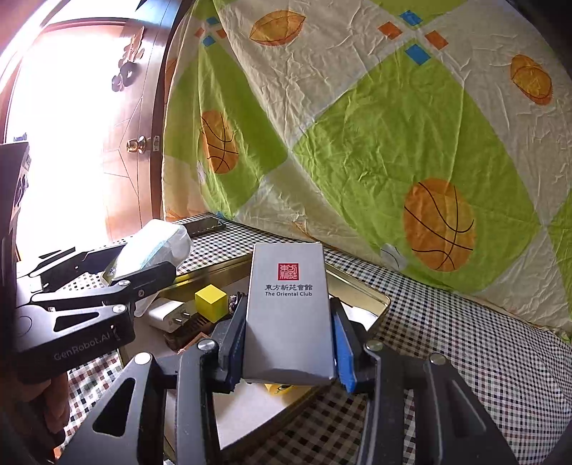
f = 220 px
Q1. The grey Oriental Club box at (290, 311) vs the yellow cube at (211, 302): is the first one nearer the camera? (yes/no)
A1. Yes

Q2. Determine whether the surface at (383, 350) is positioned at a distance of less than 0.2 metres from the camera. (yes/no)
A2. Yes

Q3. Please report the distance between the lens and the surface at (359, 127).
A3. 32.9 centimetres.

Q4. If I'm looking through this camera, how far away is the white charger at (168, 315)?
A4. Around 19.2 centimetres.

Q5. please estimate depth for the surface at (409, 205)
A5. Close to 33.3 centimetres.

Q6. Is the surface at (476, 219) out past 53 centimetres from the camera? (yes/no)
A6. No

